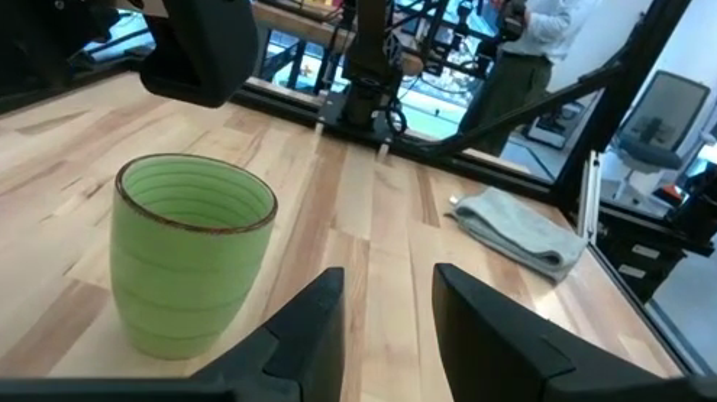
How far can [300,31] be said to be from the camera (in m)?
1.836

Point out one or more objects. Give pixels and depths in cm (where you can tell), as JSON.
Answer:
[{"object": "white shirt", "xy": [542, 26]}, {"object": "small light-green ribbed cup", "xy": [191, 272], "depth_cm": 23.6}]

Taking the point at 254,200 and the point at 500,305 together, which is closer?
the point at 500,305

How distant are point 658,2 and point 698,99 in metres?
3.649

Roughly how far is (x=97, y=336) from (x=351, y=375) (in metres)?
0.161

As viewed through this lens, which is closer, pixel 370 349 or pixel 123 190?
pixel 123 190

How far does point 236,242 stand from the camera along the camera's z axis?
0.235m

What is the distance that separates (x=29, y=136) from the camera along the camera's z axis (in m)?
0.440

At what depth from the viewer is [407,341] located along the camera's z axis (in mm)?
364

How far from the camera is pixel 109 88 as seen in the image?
604mm

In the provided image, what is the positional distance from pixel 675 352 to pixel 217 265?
0.489m

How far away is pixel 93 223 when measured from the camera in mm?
362

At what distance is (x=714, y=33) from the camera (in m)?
3.705

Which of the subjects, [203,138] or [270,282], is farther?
[203,138]

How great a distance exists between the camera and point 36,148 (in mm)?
428

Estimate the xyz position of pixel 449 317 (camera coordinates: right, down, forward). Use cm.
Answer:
(1.8, 2.3, 9.3)

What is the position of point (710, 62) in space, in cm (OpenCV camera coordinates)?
(278.8, -109.7, 377.8)

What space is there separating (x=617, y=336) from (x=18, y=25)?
1.759 feet
